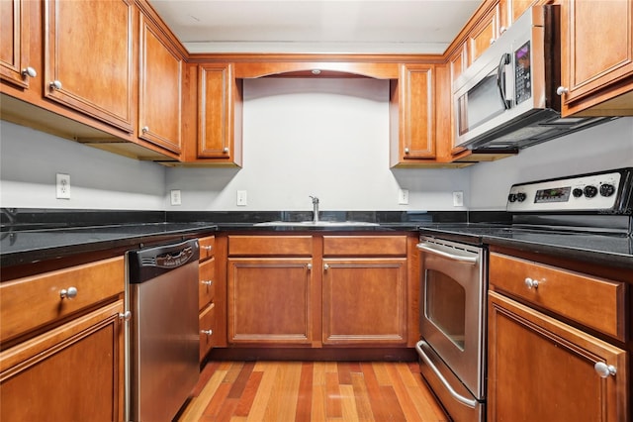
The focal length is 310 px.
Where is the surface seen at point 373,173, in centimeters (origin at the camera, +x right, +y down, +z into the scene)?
(44, -29, 242)

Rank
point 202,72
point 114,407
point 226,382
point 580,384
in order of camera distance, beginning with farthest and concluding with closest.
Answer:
point 202,72 → point 226,382 → point 114,407 → point 580,384

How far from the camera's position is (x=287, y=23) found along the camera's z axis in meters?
2.18

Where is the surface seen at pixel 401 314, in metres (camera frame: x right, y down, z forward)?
(0.52, 0.63, 1.90)

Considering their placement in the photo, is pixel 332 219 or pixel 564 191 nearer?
pixel 564 191

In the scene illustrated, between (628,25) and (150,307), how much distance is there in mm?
1773

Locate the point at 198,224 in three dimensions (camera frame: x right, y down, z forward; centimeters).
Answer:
(-81, 9, 213)

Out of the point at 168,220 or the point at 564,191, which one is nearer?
the point at 564,191

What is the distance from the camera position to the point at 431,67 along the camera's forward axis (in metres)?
2.14

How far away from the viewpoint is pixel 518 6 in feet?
4.52

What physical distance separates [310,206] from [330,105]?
0.80 meters

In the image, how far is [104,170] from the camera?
1739 mm

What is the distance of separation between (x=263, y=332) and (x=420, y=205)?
1.48 meters

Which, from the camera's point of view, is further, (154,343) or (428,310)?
(428,310)

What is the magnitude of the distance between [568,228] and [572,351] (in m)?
0.83

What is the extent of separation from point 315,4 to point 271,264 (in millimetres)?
1674

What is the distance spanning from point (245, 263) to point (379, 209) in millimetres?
1111

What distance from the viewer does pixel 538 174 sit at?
1.68 metres

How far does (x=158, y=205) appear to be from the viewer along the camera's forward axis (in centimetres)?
233

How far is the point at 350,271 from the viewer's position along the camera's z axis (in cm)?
190

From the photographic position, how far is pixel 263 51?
7.93 feet

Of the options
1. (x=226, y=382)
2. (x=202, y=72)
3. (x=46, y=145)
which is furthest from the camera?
(x=202, y=72)

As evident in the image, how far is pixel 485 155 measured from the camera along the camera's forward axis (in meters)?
1.89
